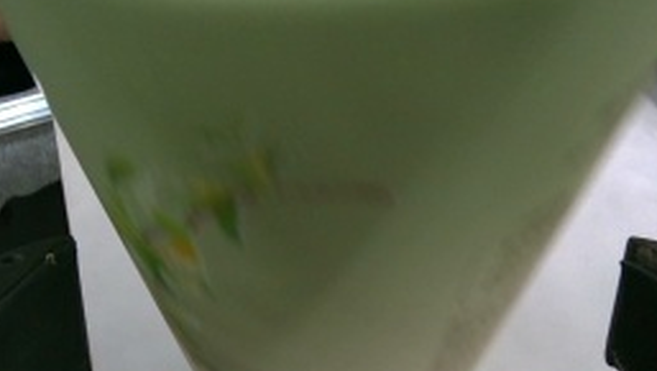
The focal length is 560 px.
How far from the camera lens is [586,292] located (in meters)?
0.222

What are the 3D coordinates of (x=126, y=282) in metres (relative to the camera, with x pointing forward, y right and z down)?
(0.226, -0.085, 0.041)

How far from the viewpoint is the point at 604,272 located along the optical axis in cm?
22.8

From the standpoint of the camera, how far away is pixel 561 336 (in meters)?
0.210

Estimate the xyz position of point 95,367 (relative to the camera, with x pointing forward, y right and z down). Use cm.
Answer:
(20.2, -8.9, 6.9)

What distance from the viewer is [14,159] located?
116.0 centimetres

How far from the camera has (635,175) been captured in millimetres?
260

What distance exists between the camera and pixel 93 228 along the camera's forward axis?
0.244 metres

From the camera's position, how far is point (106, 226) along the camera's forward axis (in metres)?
0.245

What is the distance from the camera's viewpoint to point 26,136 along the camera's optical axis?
47.35 inches

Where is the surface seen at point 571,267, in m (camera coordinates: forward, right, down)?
(0.229, 0.098, 0.034)

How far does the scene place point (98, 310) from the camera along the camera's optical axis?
0.714 ft
